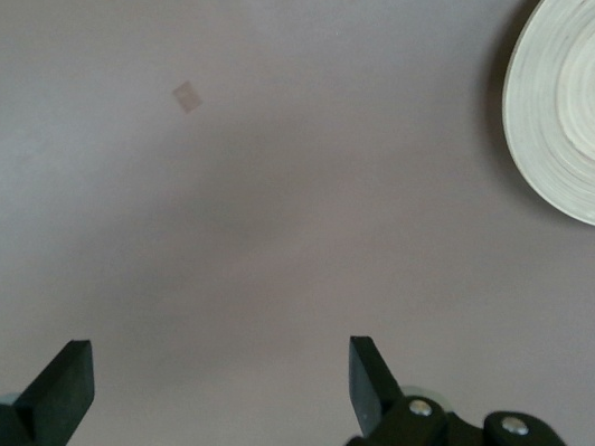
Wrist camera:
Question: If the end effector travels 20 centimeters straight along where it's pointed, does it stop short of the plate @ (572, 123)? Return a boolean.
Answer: True

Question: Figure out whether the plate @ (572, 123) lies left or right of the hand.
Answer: Right.

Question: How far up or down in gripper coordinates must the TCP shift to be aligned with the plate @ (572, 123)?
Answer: 9.8 centimeters up.

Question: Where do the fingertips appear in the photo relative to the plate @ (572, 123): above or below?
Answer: Below.

